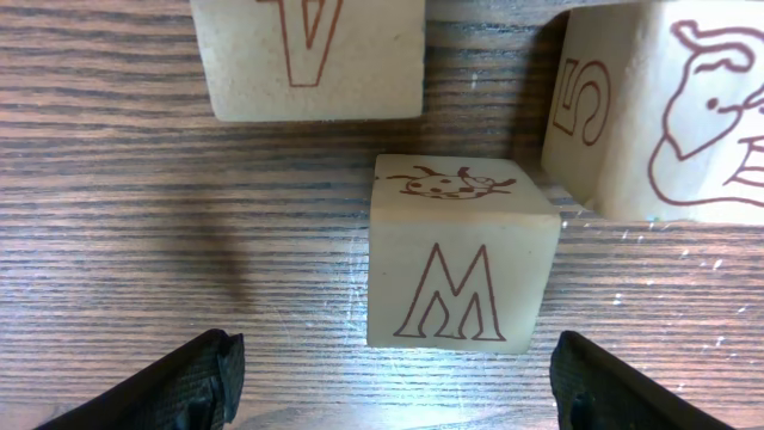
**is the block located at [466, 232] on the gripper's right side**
yes

